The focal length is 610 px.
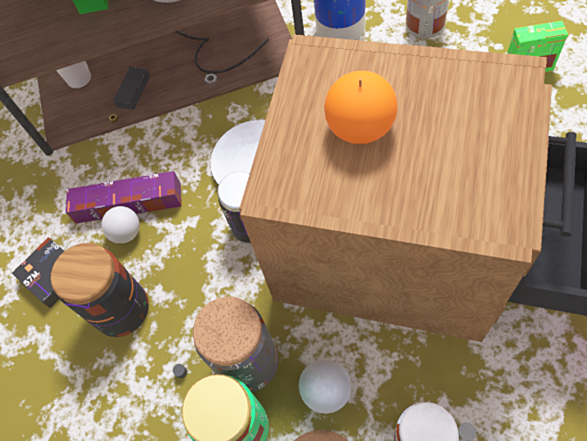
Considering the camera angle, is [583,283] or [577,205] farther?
[577,205]

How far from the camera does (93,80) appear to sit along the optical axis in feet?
3.61

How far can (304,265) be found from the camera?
72.9 cm

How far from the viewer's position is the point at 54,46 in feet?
2.99

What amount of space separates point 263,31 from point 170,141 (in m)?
0.27

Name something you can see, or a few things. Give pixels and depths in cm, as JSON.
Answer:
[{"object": "jar", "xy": [223, 411], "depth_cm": 68.1}, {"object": "ball", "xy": [325, 386], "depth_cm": 75.6}]

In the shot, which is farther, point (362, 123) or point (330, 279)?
point (330, 279)

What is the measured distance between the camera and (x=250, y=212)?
2.107 ft

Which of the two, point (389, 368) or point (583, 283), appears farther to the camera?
point (389, 368)

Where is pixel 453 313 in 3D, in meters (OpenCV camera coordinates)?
(0.195, 0.113, 0.756)

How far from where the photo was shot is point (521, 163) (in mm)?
637

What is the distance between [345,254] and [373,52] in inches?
9.52

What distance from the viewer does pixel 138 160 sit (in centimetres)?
101.8

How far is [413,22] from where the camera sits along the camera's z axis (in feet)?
3.42

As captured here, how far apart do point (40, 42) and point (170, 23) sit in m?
0.20

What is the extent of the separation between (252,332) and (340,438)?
20.0 centimetres

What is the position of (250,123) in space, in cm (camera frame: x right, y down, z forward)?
(-7.1, -15.8, 100.4)

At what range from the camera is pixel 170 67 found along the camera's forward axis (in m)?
1.09
